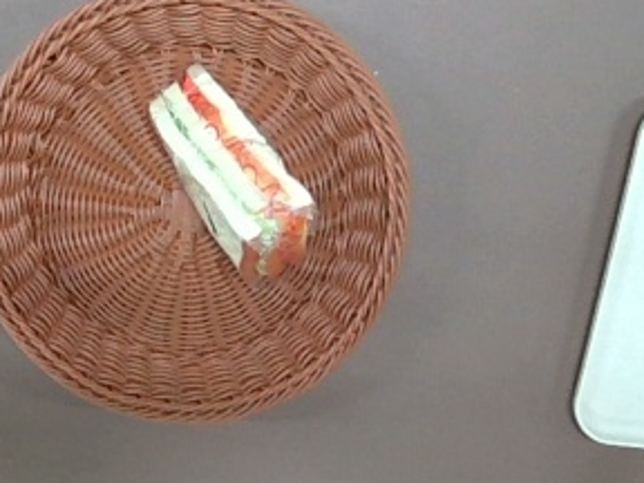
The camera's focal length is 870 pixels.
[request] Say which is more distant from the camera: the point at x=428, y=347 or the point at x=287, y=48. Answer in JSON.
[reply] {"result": "point at x=428, y=347"}
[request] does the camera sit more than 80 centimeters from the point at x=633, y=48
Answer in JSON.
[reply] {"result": false}
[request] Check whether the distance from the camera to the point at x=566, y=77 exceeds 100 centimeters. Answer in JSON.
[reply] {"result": false}
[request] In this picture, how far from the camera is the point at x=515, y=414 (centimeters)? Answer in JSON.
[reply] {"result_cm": 68.7}
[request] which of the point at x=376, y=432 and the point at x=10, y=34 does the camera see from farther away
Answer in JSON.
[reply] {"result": "point at x=376, y=432"}
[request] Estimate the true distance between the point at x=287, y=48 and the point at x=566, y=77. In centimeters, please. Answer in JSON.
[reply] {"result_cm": 20.5}
